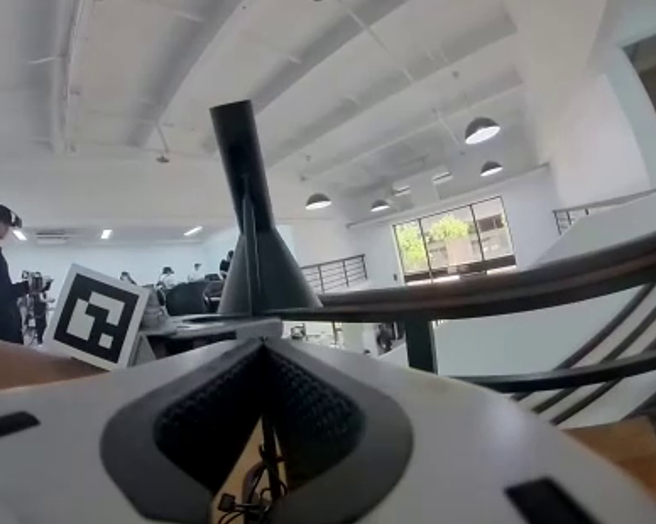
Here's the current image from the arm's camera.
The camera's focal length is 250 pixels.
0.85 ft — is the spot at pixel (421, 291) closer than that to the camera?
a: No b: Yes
a
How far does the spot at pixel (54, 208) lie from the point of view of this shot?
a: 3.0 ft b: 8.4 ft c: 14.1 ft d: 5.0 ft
b
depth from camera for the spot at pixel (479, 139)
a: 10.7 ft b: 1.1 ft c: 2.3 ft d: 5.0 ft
a
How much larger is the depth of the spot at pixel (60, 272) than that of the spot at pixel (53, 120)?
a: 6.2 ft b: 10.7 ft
a
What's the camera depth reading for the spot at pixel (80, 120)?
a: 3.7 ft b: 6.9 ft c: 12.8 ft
b
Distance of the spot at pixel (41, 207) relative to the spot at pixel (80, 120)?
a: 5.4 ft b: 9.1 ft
a
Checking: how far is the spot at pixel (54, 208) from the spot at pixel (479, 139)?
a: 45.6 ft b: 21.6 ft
b
